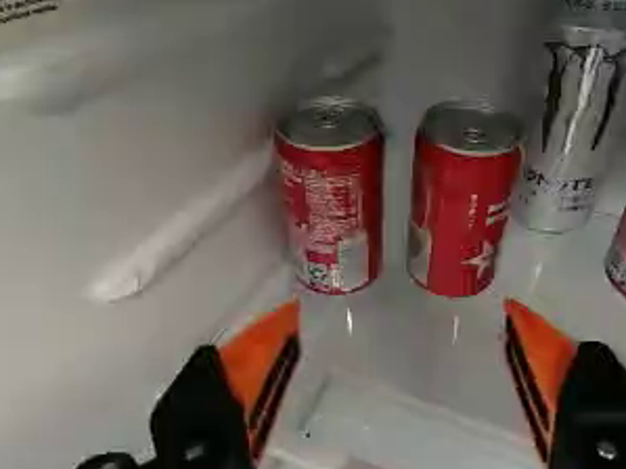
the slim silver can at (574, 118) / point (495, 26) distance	0.10 meters
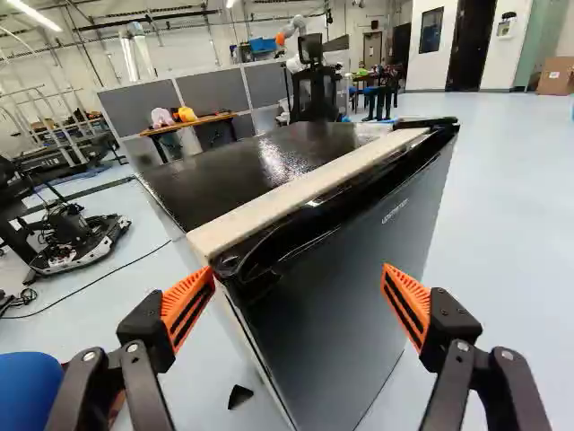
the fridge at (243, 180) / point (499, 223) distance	1.67 meters
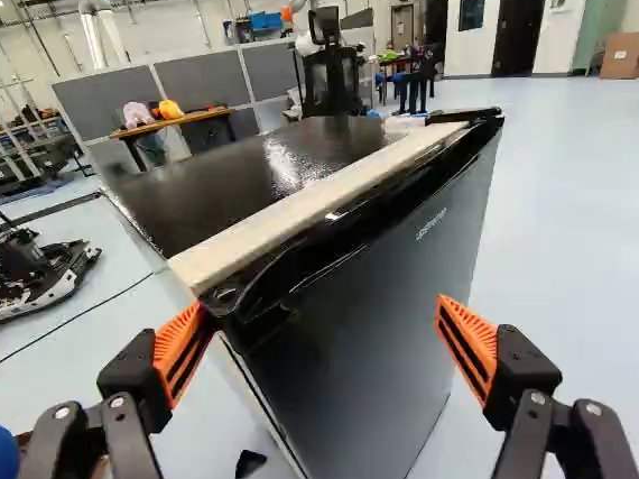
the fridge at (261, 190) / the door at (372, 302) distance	0.15 meters
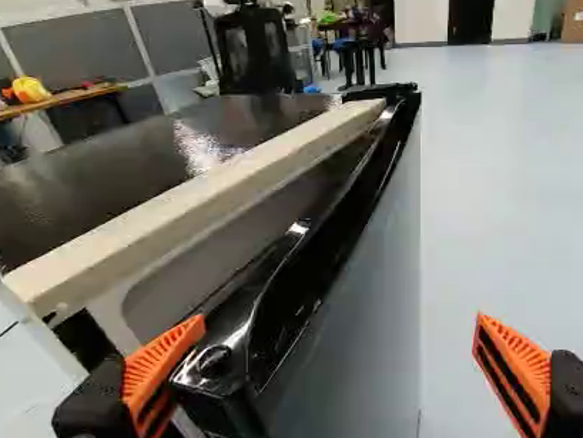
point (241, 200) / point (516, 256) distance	1.36 meters
